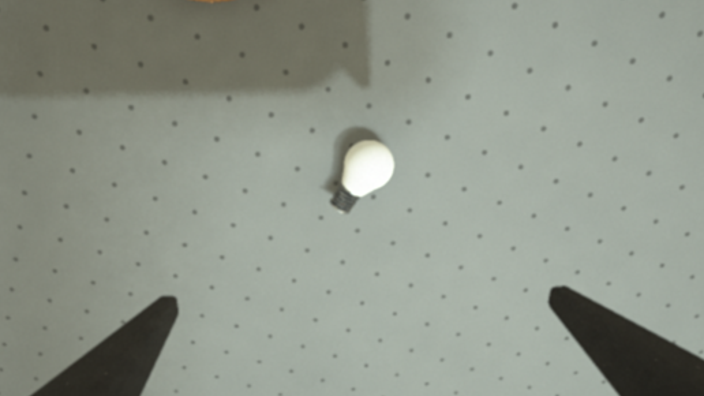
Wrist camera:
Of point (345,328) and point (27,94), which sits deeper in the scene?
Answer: Point (345,328).
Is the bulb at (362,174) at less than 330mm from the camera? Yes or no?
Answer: Yes.
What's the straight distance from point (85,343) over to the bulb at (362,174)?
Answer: About 200mm.
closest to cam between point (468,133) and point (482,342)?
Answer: Point (468,133).
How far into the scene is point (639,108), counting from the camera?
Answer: About 212mm.
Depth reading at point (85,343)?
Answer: About 242mm.
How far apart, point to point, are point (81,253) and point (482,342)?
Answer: About 238mm.
